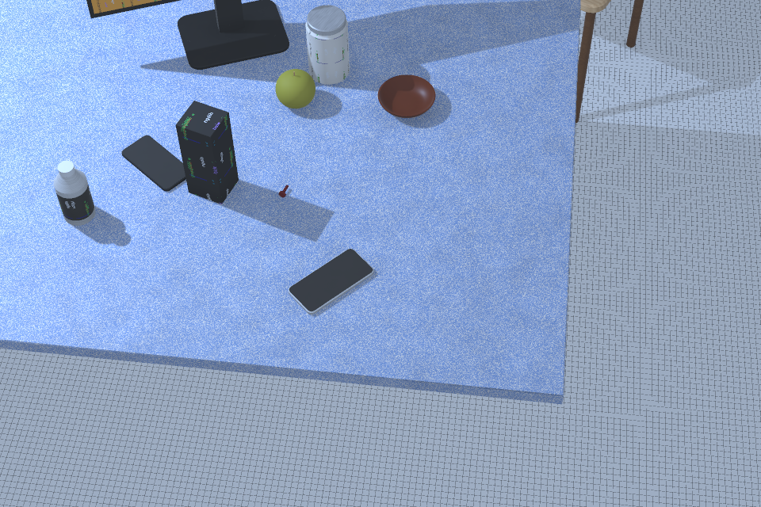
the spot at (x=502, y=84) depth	2.74 m.
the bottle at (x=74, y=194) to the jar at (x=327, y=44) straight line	0.60 m.
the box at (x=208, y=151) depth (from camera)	2.43 m.
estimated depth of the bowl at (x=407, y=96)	2.72 m.
